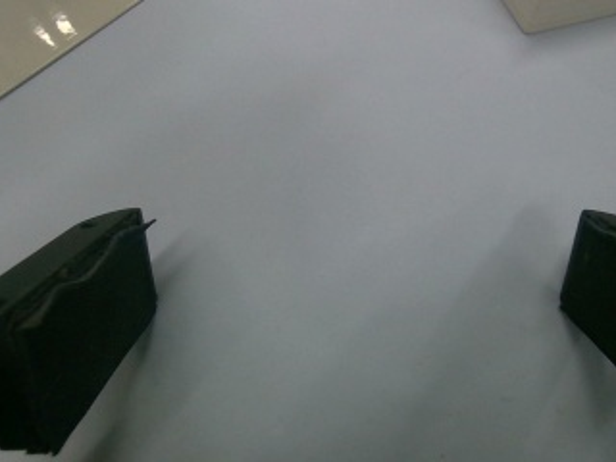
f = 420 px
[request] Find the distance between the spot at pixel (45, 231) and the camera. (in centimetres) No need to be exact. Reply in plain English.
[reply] The spot at pixel (45, 231) is at a depth of 10 cm.
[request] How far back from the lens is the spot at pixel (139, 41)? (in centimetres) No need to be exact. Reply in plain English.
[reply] From the viewpoint of this photo, the spot at pixel (139, 41) is 13 cm away.
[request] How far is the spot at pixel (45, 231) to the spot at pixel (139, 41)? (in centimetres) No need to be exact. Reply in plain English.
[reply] The straight-line distance between the spot at pixel (45, 231) and the spot at pixel (139, 41) is 6 cm.
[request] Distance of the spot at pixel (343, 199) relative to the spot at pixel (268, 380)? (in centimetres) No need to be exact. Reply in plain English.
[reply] The distance from the spot at pixel (268, 380) to the spot at pixel (343, 199) is 5 cm.
